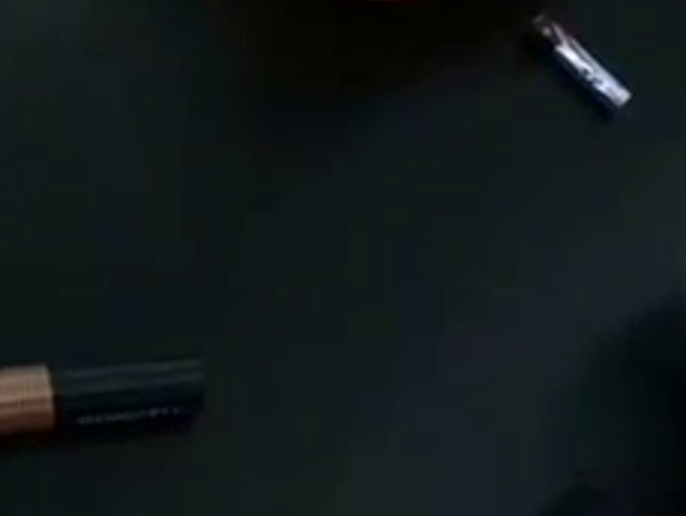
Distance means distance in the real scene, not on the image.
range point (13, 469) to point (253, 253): 8 centimeters.
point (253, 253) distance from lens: 27 centimeters.
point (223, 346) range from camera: 26 centimeters.
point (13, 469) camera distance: 23 centimeters.
